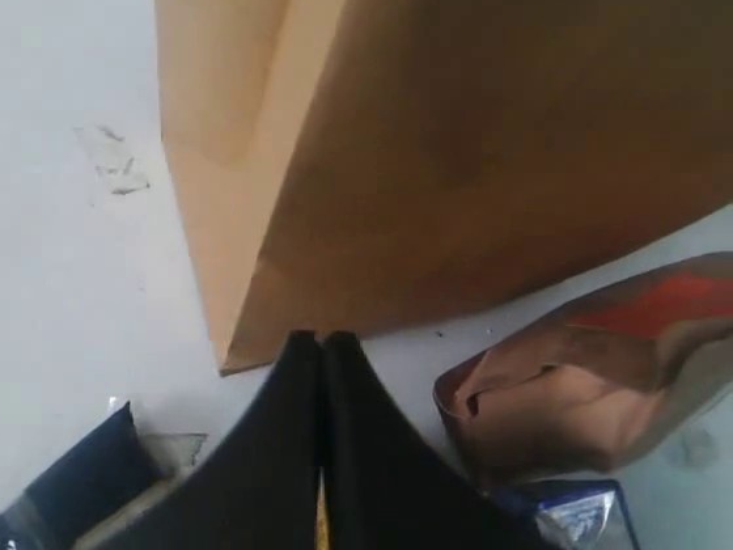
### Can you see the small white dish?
no

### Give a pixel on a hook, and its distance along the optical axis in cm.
no hook in this image

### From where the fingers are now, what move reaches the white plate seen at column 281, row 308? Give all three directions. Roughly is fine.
not in view

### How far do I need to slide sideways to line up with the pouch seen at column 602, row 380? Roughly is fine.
right: 10 cm

